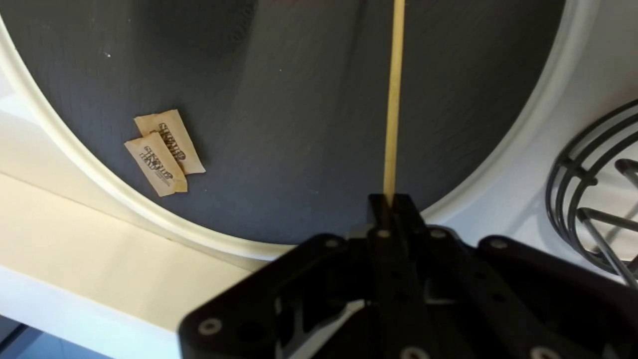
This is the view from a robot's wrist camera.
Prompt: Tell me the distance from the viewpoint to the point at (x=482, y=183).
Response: 28.8 cm

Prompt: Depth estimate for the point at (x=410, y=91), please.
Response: 26.9 cm

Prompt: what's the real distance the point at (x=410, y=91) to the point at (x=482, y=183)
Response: 9.4 cm

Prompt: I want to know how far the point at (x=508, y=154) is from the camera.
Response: 27.3 cm

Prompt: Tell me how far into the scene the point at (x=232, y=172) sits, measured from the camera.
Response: 33.8 cm

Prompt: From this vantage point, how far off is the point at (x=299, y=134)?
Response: 30.5 cm

